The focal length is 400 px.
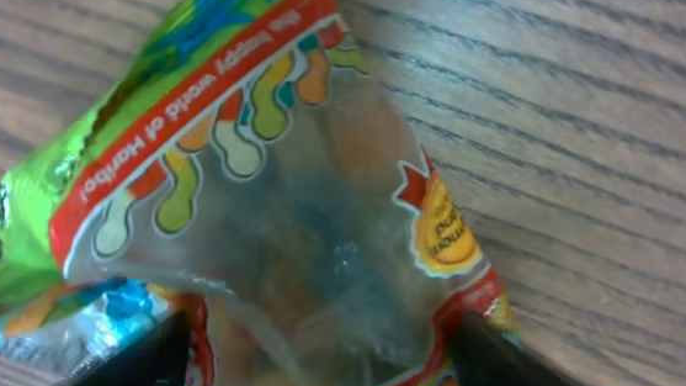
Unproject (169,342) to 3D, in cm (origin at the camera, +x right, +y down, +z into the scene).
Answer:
(-3.6, 3.0, 8.0)

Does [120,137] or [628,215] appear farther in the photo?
[628,215]

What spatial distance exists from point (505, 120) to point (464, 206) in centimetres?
2.5

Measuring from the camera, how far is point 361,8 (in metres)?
0.096

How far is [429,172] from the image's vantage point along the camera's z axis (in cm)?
10.5

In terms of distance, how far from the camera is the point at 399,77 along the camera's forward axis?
10.1 centimetres

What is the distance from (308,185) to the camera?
3.71 inches

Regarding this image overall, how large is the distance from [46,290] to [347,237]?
2.88 inches

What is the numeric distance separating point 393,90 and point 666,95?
0.068 metres

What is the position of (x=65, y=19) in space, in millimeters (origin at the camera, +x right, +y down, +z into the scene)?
(-70, -44, 95)

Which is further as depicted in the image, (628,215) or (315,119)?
(628,215)

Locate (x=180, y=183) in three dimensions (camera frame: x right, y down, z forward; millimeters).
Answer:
(-36, -2, 87)

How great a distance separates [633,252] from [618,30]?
0.060 metres

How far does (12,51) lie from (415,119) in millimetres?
106

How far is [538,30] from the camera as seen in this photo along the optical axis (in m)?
0.099

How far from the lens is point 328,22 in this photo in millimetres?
89

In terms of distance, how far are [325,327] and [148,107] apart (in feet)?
0.216

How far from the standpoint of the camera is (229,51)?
8.3cm

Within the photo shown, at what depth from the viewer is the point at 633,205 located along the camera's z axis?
0.112 meters

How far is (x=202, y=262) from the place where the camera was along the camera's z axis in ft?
0.307
